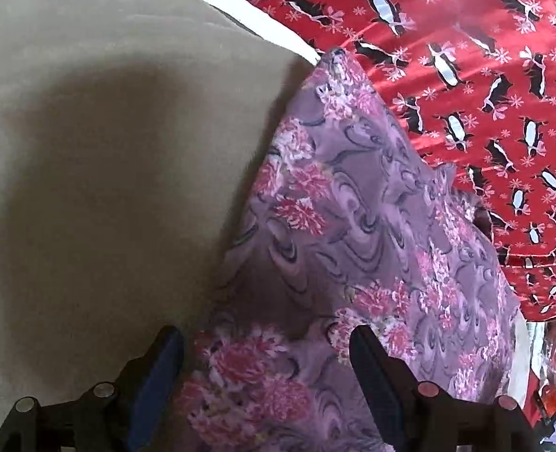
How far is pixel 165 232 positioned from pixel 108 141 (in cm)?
4.8

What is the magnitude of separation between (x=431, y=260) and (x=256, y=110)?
0.15 metres

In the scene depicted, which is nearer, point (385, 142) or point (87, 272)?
point (87, 272)

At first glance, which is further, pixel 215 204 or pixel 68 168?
pixel 215 204

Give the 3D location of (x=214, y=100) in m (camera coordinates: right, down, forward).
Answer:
(-0.032, -0.066, 0.141)

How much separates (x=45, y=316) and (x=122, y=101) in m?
0.10

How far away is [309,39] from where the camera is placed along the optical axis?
0.28 m

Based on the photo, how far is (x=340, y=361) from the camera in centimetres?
11.9

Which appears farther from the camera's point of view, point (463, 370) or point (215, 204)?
point (463, 370)

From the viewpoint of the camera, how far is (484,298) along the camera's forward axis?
0.745ft

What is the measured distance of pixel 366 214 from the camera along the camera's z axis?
0.15m

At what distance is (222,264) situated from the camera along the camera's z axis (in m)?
0.12

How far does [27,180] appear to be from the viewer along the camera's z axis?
0.276 ft

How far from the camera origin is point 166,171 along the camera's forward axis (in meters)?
0.12

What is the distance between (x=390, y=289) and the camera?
147mm

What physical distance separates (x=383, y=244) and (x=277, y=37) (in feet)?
0.76

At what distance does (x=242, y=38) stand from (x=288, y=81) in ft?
0.14

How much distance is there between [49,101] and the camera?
0.307 feet

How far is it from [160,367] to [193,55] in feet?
0.51

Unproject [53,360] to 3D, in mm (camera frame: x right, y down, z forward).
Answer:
(-81, 46, 75)

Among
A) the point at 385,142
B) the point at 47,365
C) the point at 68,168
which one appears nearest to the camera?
the point at 47,365

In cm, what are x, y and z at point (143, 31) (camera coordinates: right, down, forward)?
(-7.3, -11.2, 12.8)

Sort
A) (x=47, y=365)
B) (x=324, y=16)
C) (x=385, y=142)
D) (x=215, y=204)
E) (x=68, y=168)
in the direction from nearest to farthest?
(x=47, y=365), (x=68, y=168), (x=215, y=204), (x=385, y=142), (x=324, y=16)
